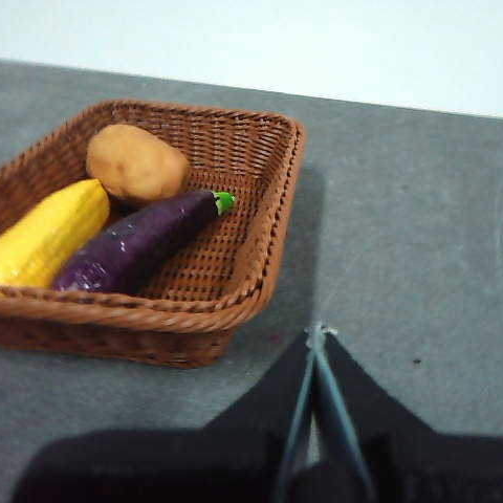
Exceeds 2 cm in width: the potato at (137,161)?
Yes

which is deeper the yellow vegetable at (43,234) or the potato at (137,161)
potato

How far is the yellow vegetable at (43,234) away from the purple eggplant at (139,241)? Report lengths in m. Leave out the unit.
0.052

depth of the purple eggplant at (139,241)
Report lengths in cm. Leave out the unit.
28.3

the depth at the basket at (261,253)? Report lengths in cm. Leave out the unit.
25.7

